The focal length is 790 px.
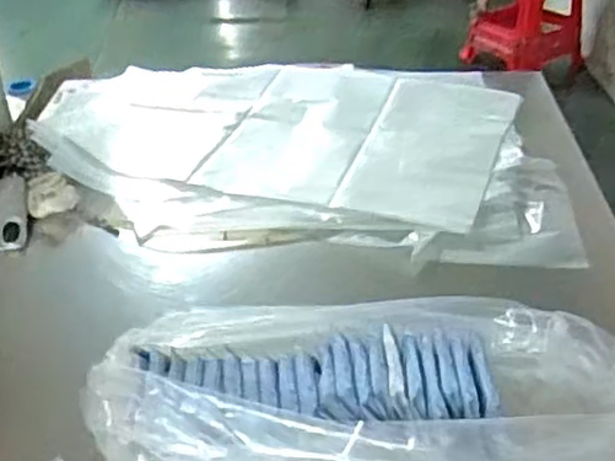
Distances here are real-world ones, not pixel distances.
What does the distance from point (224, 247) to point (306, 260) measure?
14.6cm

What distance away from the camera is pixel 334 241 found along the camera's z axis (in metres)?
1.30

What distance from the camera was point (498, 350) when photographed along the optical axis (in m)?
1.00

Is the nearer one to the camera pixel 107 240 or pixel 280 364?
pixel 280 364

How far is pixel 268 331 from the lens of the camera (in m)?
1.01

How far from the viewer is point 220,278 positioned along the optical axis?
1.27 metres

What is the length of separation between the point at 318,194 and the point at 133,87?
2.145 ft

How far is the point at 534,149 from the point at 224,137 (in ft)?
2.03

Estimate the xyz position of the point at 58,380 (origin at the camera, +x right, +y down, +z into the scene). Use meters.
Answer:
(-0.377, 0.227, 1.175)

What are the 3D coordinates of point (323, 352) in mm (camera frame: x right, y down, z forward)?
(20, 150, 967)

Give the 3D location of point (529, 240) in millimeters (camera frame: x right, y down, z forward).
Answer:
(356, 16, 1272)

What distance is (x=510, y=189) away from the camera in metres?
1.38

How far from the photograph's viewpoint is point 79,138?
5.211 ft

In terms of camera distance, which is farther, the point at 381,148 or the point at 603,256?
the point at 381,148

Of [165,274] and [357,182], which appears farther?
[357,182]

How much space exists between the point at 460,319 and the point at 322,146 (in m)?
0.64

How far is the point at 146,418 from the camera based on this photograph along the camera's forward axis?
2.823 feet

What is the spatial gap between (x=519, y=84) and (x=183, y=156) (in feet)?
2.58

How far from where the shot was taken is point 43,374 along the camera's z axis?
1181 millimetres

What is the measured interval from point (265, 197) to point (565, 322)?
0.61m

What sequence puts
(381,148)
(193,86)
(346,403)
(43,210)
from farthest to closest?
1. (193,86)
2. (381,148)
3. (43,210)
4. (346,403)

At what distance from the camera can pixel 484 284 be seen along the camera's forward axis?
122.4 centimetres

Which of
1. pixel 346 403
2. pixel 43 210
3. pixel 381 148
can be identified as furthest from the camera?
pixel 381 148
